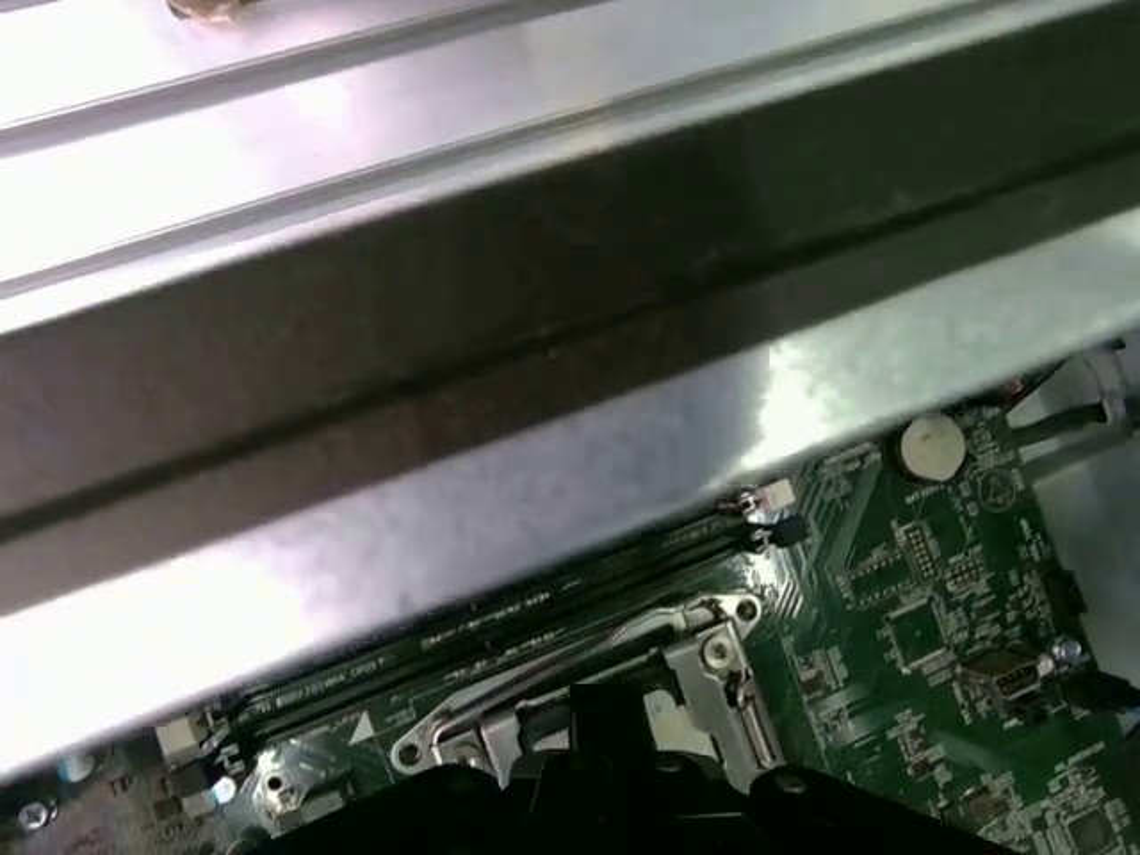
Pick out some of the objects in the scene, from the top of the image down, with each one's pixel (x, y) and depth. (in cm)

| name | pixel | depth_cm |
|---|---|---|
| black memory slot | [659, 547] | 18.6 |
| black memory slot | [643, 567] | 18.5 |
| green circuit board | [866, 647] | 19.5 |
| silver metal bar | [95, 659] | 3.1 |

